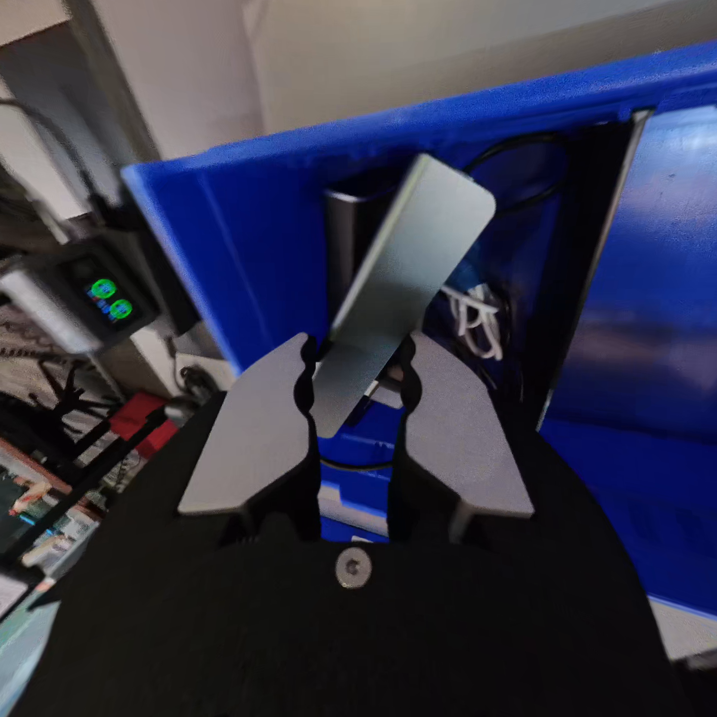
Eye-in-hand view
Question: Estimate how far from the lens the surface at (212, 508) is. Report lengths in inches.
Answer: 2.4 in

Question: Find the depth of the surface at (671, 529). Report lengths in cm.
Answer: 16.7 cm

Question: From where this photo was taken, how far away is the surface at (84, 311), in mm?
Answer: 221 mm

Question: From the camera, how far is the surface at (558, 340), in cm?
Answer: 12.1 cm

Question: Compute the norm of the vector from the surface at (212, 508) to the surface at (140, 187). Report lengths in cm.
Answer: 10.7 cm

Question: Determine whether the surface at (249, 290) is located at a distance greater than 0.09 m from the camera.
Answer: yes

